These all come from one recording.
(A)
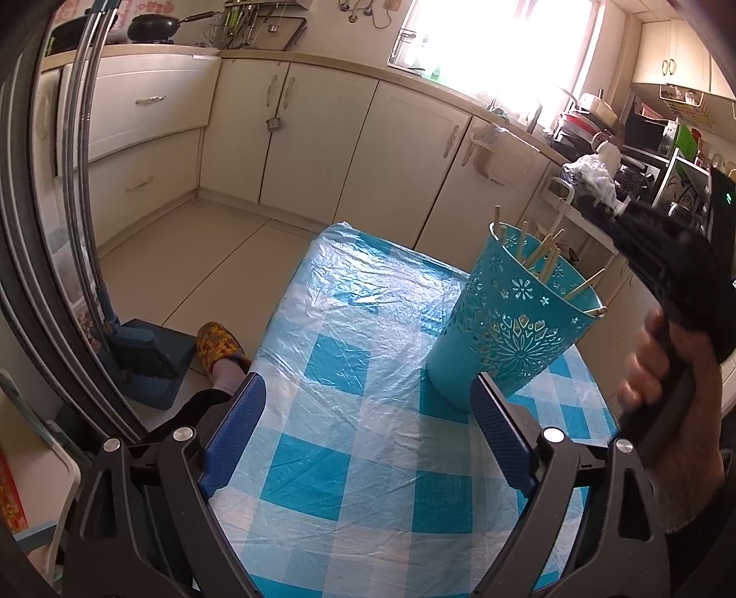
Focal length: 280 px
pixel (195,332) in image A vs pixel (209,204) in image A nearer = pixel (195,332) in image A
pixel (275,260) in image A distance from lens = 104.9 centimetres
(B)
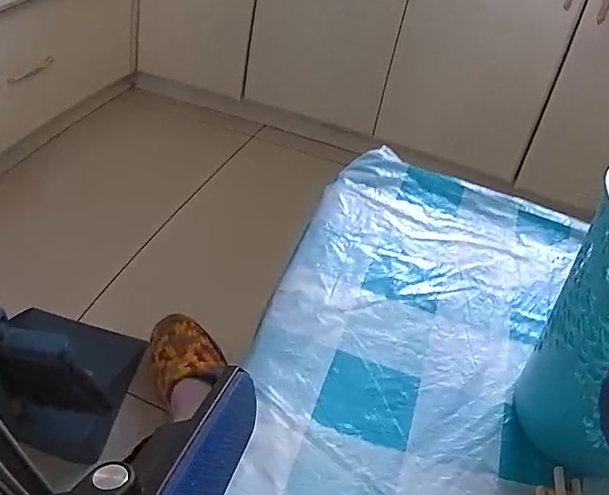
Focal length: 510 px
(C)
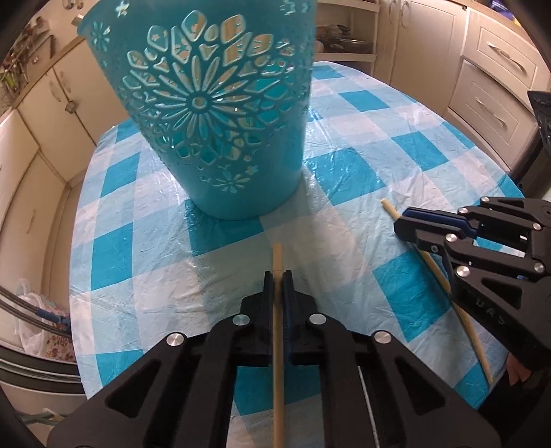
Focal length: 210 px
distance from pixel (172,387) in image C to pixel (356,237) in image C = 13.9 centimetres
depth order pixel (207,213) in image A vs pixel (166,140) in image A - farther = pixel (207,213) in image A
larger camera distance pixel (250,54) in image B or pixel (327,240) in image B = pixel (250,54) in image B
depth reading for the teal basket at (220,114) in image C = 7.7 centimetres
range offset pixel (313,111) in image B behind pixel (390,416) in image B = 100.0 centimetres
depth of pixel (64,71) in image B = 112.9 centimetres
